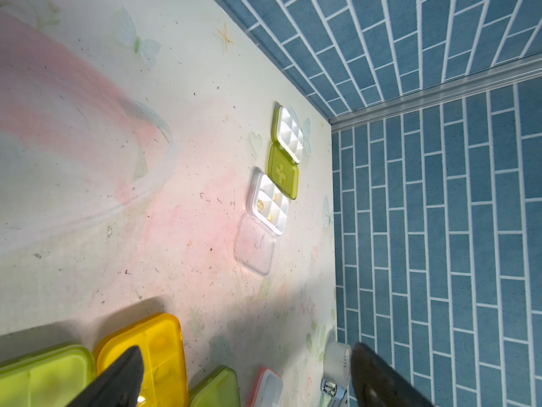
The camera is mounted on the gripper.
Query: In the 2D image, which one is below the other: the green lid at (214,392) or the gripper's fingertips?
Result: The green lid at (214,392).
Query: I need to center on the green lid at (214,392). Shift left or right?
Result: Left.
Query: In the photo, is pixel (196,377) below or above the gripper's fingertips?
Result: Below.
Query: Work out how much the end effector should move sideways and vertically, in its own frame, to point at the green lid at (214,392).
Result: Left by 4 cm, down by 19 cm.
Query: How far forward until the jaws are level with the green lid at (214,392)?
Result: Approx. 8 cm.
